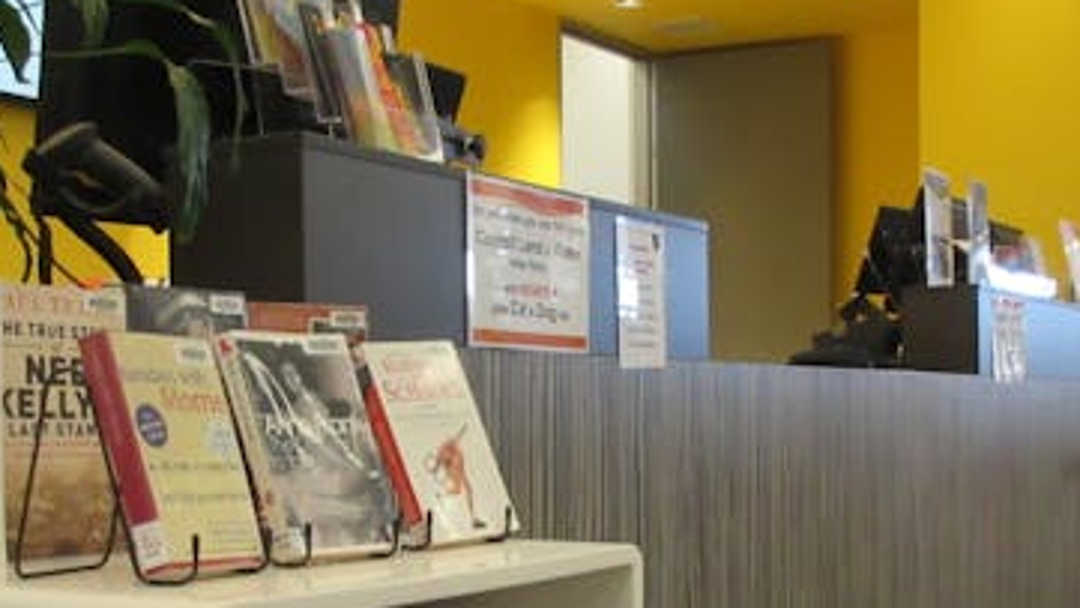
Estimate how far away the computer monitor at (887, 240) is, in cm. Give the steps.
Edges: (918, 189), (893, 301)
Actual span ~ 29.3 cm
Span in pixels = sqrt((918 - 893)**2 + (301 - 189)**2) = 115 px
Focal length ~ 1510 px
Distance from the camera = focal length * actual span / span in pixels = 1510 * 29.3 / 115 = 384.7 cm
